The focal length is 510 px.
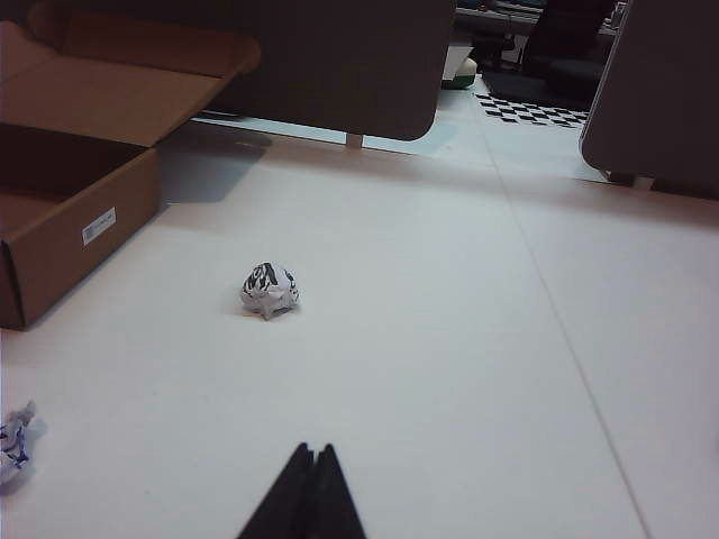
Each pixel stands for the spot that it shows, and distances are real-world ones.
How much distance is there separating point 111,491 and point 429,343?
212 mm

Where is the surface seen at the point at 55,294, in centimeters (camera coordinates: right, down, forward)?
(-20.6, 1.8, 34.0)

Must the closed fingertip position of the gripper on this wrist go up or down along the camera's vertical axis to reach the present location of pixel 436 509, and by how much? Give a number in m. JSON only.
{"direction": "down", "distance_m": 0.081}

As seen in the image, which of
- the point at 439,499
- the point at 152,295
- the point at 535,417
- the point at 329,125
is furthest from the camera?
the point at 329,125

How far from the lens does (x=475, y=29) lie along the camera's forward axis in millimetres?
3492

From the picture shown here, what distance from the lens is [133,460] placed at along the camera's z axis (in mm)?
252

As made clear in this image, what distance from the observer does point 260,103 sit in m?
0.689

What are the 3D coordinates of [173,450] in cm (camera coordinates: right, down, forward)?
(-9.8, 9.3, 26.1)

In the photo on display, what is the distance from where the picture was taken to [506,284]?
0.447 metres

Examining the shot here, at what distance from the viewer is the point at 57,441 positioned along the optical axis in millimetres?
256

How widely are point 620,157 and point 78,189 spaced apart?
652 millimetres

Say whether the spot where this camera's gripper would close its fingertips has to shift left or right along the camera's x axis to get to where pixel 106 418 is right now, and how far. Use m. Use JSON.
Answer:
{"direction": "left", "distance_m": 0.128}

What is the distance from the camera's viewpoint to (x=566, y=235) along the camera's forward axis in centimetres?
55.4

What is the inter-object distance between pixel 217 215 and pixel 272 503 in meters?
0.434

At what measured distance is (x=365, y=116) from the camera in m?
0.686

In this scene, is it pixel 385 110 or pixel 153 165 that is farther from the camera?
pixel 385 110

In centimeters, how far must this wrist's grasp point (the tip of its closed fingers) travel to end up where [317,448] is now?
18.8

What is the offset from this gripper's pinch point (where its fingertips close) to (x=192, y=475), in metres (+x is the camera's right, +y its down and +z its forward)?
(-0.075, 0.064, 0.154)

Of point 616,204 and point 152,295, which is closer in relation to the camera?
point 152,295

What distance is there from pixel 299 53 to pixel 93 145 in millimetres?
298

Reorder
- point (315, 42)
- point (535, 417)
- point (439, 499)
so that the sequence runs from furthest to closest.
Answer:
1. point (315, 42)
2. point (535, 417)
3. point (439, 499)

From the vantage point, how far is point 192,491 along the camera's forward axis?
0.243 meters

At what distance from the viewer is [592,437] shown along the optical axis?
1.003ft

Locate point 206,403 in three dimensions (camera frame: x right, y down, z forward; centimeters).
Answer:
(-9.0, 7.7, 28.9)

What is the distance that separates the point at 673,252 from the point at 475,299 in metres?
0.279

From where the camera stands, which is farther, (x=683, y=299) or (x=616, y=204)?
(x=616, y=204)

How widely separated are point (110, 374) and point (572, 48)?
121.91 inches
